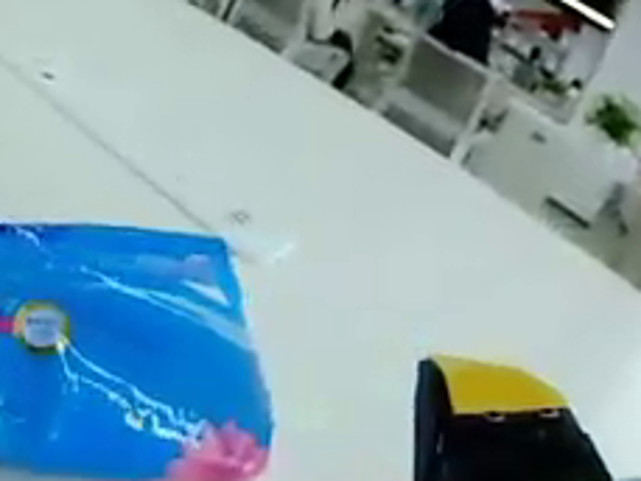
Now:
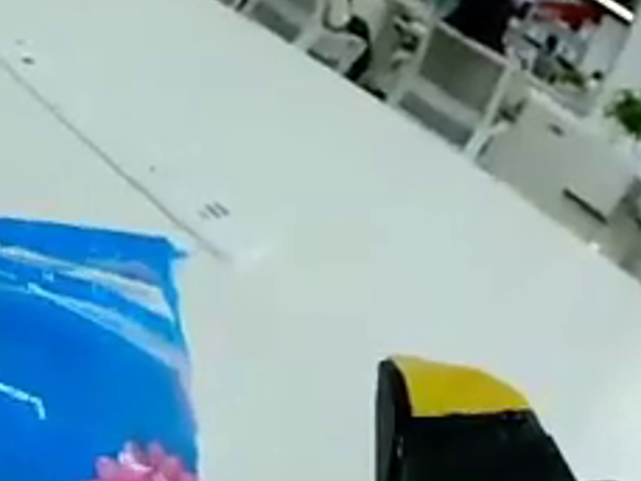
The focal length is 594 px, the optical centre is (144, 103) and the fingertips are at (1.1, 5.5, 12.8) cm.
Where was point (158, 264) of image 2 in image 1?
[220, 262]
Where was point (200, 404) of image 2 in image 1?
[272, 385]
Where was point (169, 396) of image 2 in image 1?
[246, 378]
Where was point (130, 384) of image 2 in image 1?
[209, 369]
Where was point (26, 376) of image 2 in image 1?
[118, 366]
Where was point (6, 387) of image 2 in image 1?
[100, 376]
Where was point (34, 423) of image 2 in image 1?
[126, 408]
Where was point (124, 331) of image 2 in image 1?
[205, 321]
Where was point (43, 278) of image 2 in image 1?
[126, 277]
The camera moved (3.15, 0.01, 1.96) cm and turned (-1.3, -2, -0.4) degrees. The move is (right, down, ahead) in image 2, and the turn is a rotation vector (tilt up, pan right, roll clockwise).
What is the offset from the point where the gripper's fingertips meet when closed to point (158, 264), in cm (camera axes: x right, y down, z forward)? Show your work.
In image 1: (220, 262)
Lens distortion: small
Without the rotation = (220, 262) rotated by (1.3, 2, 0.4) degrees = (240, 249)
Disparity in x = 240 − 158 = 82 px
Pixels from centre = 240 − 144 = 96 px
Depth = (focal length × move right − pixels from centre × move ahead) / disparity = (594 × 3.15 − 96 × 1.96) / 82 = (1871.1 − 188.16) / 82 = 1682.94 / 82 = 20.5 cm
Right of the camera = (x − centre x) × depth / focal length = (158 − 144) × 20.5 / 594 = 0.5 cm
Down from the camera = (y − centre y) × depth / focal length = (264 − 103) × 20.5 / 594 = 5.6 cm
Offset = (right, down, depth) − fingertips = (0.5, 5.6, 20.5) − (1.1, 5.5, 12.8) = (-0.6, 0.1, 7.7) cm
If I closed now, would that point be between the fingertips? no
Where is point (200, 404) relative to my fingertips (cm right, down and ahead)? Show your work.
In image 1: (272, 385)
Lens distortion: too large to triangulate
Depth ≈ 22.4 cm
Right of the camera ≈ 2.3 cm
Down from the camera ≈ 12.6 cm
Offset = (right, down, depth) − fingertips = (2.3, 12.6, 22.4) − (1.1, 5.5, 12.8) = (1.2, 7.1, 9.6) cm
If I closed now, would that point be between the fingertips? no
